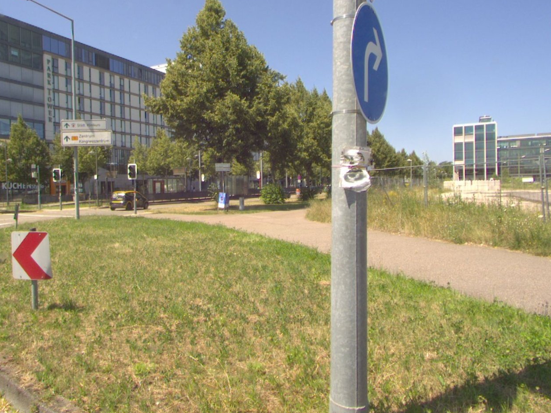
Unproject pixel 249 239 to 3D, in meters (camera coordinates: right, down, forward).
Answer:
(-0.75, 0.86, 12.07)

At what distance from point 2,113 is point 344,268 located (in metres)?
73.5

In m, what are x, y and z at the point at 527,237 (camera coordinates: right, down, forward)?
(5.10, 0.60, 9.67)

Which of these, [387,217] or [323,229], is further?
[323,229]

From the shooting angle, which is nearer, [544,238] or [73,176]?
[544,238]

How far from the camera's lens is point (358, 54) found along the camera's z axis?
7.51 ft

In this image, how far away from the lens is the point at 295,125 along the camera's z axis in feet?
129

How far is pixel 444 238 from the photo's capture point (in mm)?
11609

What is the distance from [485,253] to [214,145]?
74.0ft

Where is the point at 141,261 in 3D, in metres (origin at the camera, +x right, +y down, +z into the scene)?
(-2.52, 0.99, 7.92)

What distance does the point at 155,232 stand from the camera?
13.8 metres

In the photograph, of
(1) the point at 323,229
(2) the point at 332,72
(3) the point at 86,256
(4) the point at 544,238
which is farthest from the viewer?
(1) the point at 323,229

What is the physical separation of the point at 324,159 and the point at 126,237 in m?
36.0

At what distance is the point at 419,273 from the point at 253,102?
21.7 metres

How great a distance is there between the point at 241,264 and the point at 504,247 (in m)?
6.12

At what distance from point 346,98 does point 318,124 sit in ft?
148

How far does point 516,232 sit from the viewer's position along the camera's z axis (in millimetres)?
9882

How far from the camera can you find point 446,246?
1065 cm

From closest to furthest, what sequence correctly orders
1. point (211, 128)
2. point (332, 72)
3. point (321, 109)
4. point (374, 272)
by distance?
point (332, 72) < point (374, 272) < point (211, 128) < point (321, 109)

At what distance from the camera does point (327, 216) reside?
690 inches

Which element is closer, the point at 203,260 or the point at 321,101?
the point at 203,260

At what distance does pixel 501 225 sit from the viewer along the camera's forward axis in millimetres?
10466

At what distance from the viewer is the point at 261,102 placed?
27.9m
